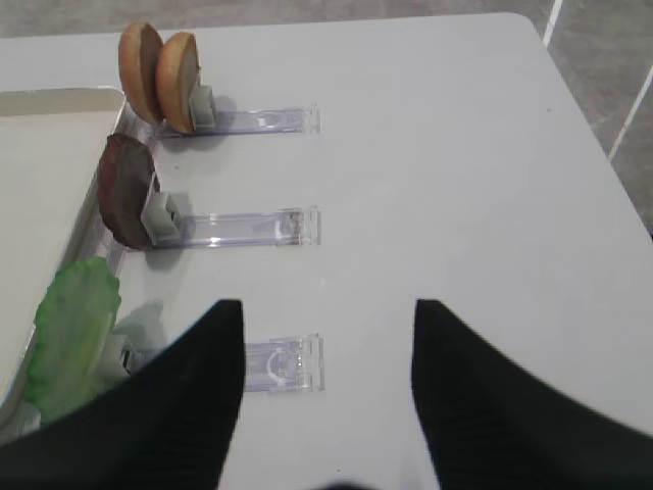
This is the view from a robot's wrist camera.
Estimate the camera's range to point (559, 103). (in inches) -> 21 inches
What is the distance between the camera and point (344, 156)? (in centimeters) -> 49 centimeters
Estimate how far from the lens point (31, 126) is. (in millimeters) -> 533 millimeters
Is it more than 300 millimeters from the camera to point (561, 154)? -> Yes
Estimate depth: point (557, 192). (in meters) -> 0.45 meters
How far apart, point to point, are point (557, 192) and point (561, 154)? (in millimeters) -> 52 millimeters
